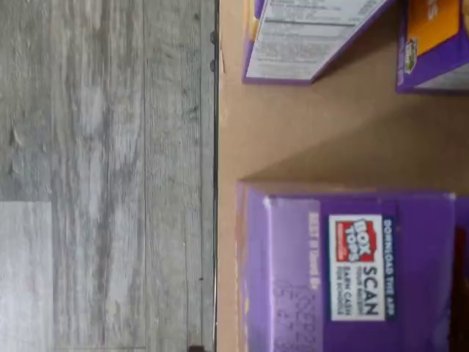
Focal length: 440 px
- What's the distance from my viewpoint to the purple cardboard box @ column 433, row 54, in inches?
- 9.9 inches
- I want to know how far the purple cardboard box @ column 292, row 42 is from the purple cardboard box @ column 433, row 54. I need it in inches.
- 3.8 inches
